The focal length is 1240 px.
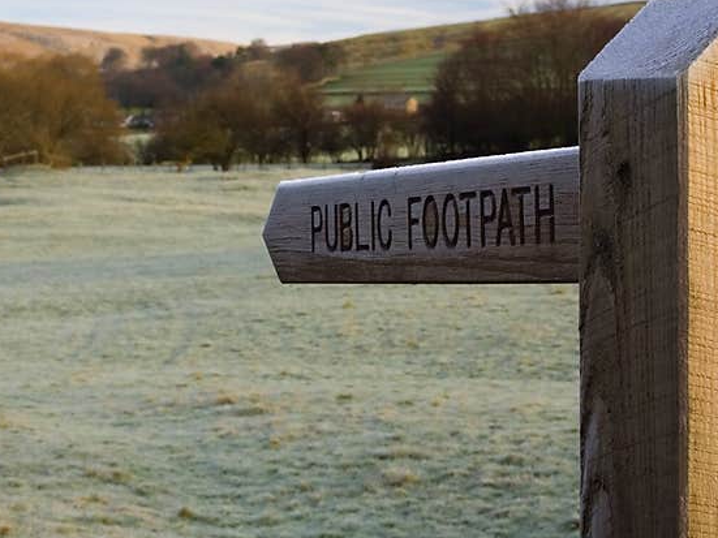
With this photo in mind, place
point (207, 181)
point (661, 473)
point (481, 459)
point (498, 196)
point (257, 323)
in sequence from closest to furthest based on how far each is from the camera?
point (661, 473) → point (498, 196) → point (481, 459) → point (257, 323) → point (207, 181)

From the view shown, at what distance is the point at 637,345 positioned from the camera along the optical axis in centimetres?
141

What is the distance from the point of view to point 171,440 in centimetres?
1014

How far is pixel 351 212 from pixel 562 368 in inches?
452

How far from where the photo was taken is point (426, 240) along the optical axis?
182 centimetres

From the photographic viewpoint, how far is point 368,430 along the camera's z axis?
33.3 feet

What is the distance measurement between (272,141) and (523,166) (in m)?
52.4

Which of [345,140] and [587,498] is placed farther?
[345,140]

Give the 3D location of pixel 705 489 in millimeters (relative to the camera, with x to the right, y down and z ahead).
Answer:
(391, 248, 1402)

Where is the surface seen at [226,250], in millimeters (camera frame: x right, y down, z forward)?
(-2775, -382, 25799)

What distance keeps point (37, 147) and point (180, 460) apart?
4807cm

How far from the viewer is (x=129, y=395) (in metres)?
12.3

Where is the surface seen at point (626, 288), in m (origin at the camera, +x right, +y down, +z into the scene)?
(0.30, 0.02, 1.41)

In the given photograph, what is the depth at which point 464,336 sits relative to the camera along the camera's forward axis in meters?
15.0

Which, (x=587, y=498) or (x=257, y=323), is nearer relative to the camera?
(x=587, y=498)

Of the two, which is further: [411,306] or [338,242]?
[411,306]

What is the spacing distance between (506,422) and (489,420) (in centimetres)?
20

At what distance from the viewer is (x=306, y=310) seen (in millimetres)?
17237

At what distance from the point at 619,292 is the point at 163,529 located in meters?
6.66

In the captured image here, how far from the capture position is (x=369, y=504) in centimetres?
819

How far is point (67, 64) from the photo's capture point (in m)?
60.3

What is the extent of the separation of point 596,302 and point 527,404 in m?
9.69

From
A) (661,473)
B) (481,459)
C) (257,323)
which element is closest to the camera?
(661,473)
